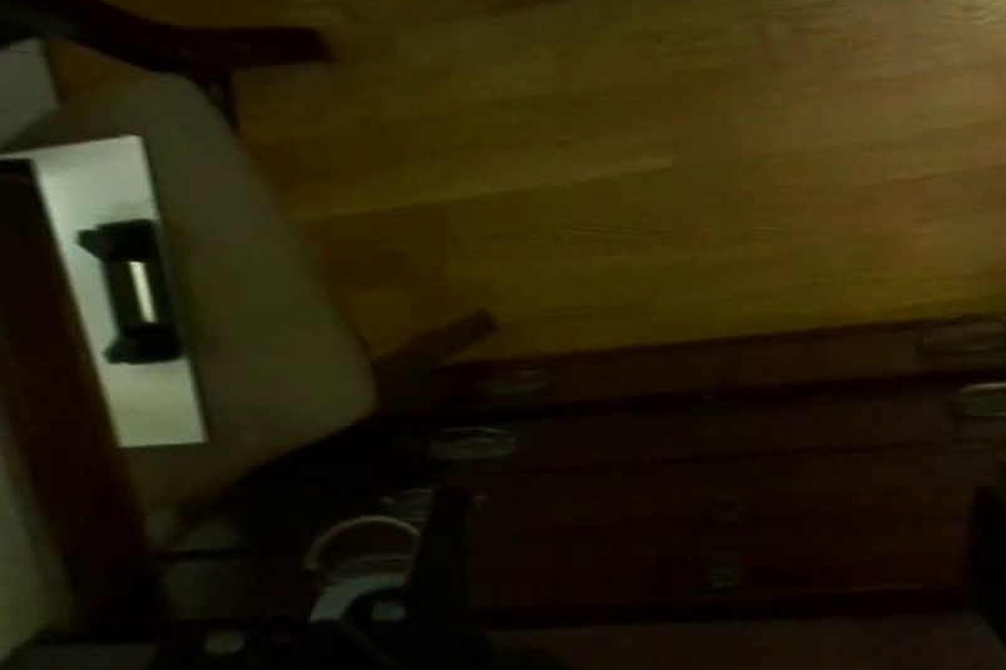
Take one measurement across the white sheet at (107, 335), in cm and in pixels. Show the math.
Real size ≈ 30.0 cm
Endpoints: (66, 145), (132, 446)
Size in the image = √((132 − 66)² + (446 − 145)²) = 308 px
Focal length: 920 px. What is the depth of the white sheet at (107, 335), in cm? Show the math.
Depth = focal length × real size / size in the image = 920 × 30.0 / 308 = 89.6 cm
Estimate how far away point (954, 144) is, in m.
1.184
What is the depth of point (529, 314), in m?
1.346
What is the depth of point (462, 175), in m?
1.295
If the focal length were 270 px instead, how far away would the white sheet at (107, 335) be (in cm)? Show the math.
Depth = focal length × real size / size in the image = 270 × 30.0 / 308 = 26.3 cm
